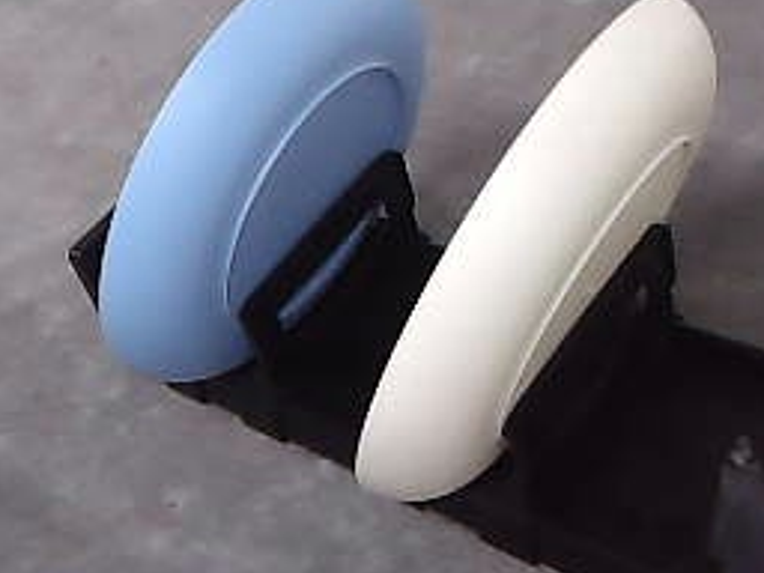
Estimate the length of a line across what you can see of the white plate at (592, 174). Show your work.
Physical span ~ 17.9 cm
Opposite edges: (371, 488), (701, 20)
Apparent span = sqrt((701 - 371)**2 + (488 - 20)**2) = 573 px
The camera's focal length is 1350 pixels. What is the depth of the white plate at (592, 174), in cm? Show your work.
Distance from the camera = focal length * physical span / apparent span = 1350 * 17.9 / 573 = 42.2 cm
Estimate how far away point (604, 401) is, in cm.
52.2
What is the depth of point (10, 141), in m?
0.826
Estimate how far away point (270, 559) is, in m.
0.533
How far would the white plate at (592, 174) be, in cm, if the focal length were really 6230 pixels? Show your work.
Distance from the camera = focal length * physical span / apparent span = 6230 * 17.9 / 573 = 194.6 cm
